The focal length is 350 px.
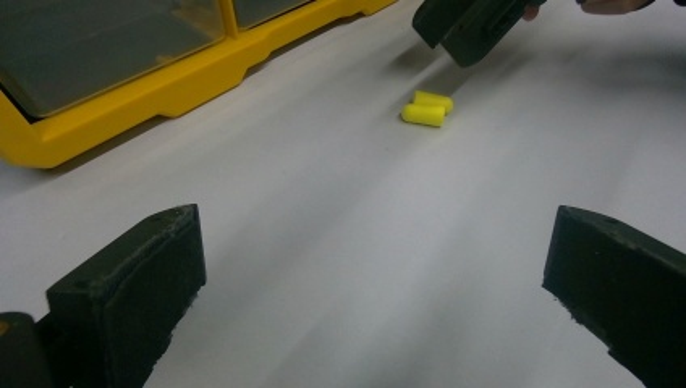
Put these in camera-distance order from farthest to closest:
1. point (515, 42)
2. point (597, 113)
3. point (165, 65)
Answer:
point (515, 42) → point (597, 113) → point (165, 65)

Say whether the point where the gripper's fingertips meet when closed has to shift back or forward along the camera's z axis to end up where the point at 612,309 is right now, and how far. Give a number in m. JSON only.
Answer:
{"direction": "back", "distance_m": 0.046}

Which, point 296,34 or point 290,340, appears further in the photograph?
point 296,34

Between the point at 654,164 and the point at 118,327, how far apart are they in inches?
10.41

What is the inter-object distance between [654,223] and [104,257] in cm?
22.9

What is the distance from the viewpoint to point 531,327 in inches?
5.55

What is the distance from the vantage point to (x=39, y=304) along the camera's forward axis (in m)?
0.138

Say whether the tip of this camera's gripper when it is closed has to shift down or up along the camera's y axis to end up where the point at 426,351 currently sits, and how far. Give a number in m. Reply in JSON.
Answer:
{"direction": "down", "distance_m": 0.053}

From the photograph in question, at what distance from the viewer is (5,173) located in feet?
0.597

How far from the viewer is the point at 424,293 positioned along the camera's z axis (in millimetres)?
149

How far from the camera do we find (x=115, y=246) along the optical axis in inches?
2.74

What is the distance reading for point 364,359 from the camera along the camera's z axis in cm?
13.1

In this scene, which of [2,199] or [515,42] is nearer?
[2,199]

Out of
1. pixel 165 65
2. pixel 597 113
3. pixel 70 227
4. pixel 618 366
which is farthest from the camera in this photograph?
pixel 597 113

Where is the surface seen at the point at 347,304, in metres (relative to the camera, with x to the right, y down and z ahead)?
(0.002, 0.045, 0.145)

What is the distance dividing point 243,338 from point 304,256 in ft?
0.138

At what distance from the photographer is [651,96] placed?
24.5cm

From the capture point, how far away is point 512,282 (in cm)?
15.3

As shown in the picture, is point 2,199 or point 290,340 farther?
point 2,199

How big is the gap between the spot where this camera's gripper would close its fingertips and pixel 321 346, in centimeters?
5.8

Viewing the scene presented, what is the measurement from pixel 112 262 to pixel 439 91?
0.736 ft

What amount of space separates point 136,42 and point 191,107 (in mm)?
44

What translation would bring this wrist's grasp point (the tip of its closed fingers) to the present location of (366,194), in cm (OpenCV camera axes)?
(0.2, -0.7, 6.8)

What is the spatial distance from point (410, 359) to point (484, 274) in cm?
5.2

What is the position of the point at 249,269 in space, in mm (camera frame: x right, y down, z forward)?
(-41, 33, 153)

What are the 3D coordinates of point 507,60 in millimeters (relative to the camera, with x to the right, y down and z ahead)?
(126, -103, 269)

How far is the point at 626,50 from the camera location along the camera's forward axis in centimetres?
28.3
